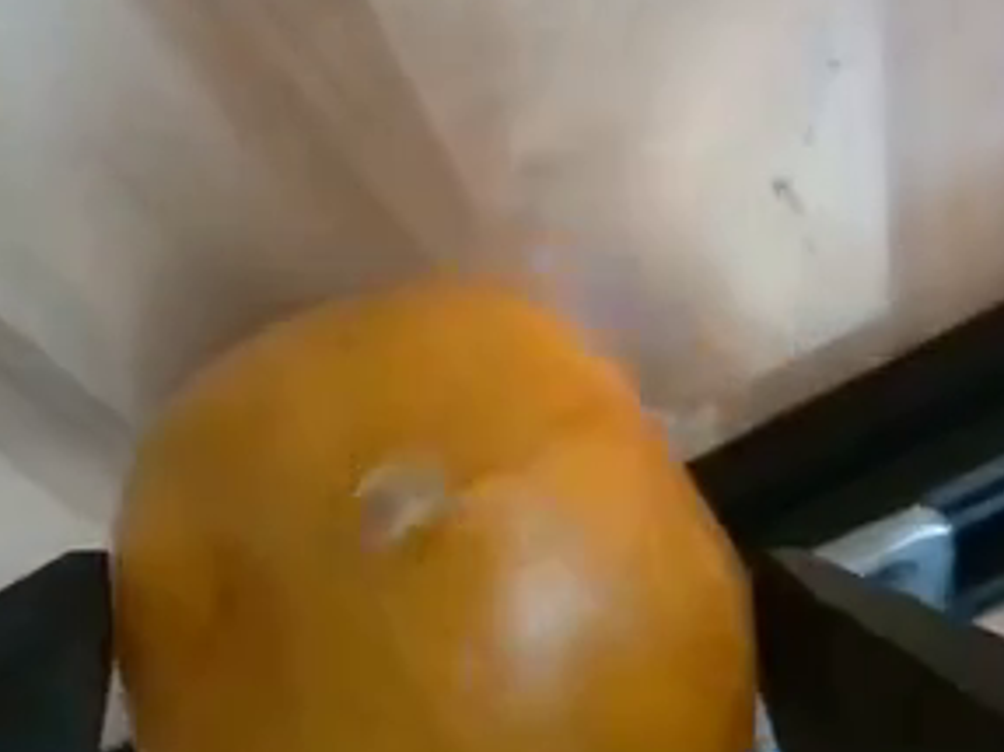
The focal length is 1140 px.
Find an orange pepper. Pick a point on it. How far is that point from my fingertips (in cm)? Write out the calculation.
Where the fingertips would meet: at (465, 609), depth ≈ 10.9 cm
Orange pepper: at (439, 638), depth ≈ 8.5 cm
Ahead = object depth - fingertip depth = 8.5 - 10.9 = -2.4 cm
Right of the fingertips ≈ -0.4 cm
Down from the fingertips ≈ -0.2 cm
Distance = √(ahead² + right² + down²) = √((-2.4)² + (-0.4)² + (-0.2)²) = 2.4 cm
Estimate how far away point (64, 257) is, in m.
0.107
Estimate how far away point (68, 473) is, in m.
0.135
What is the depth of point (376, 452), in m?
0.090
